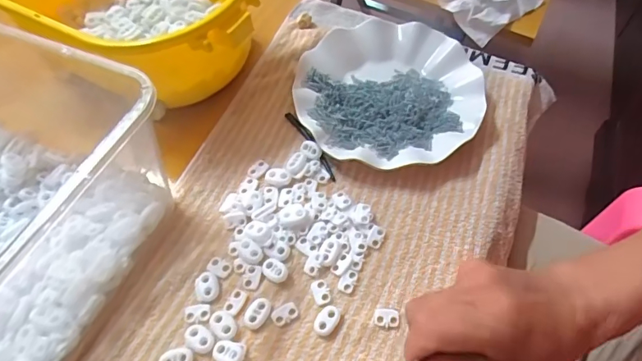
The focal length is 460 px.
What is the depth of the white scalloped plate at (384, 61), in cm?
46.3
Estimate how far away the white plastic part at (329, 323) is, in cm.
34.1
